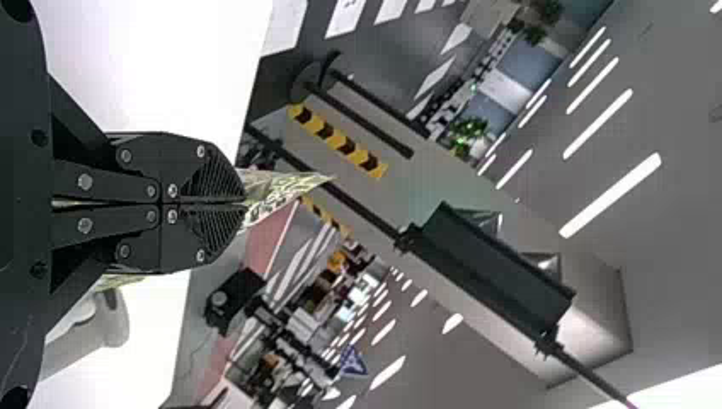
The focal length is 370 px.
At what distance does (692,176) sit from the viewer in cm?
283.1

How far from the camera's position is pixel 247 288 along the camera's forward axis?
3847 millimetres

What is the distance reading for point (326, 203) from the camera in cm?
281.3

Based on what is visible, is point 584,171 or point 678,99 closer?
point 678,99

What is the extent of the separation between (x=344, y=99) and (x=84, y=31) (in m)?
2.770

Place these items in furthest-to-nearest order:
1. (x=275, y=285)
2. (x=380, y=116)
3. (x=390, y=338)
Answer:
(x=390, y=338) → (x=275, y=285) → (x=380, y=116)

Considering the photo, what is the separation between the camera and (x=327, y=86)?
282.2cm

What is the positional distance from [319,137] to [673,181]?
9.471ft

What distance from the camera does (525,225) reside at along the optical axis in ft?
9.012

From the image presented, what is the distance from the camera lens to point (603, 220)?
11.707ft

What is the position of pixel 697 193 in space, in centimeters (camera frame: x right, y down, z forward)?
(244.4, -6.8, 266.1)

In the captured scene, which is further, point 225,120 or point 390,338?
point 390,338

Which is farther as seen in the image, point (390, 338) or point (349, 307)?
point (349, 307)

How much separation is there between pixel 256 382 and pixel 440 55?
8.370 meters

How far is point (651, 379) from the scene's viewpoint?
6.668ft

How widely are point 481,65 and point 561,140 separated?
7008mm

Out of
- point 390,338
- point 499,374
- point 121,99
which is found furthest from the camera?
point 390,338

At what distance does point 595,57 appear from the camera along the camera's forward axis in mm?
8882

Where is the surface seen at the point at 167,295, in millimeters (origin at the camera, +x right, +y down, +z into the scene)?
(-486, 234, 922)

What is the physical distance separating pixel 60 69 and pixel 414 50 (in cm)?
471.0

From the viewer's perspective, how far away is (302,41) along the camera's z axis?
2.158 m

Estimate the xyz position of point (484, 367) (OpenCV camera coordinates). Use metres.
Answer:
(1.344, 1.796, 4.006)

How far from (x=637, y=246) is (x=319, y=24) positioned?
2871 millimetres
